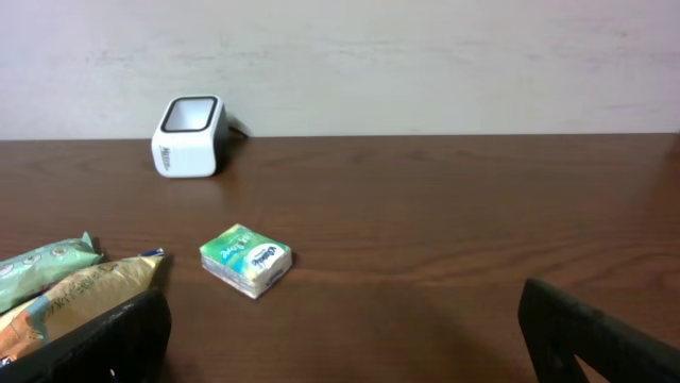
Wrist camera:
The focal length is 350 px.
Relative to the hand, does the snack bag located at (x=32, y=270) fall on the left or right?

left

Compute the distance along the gripper's forward axis from the finger tips to the snack bag located at (x=32, y=270). (Unit: cm)

16.5

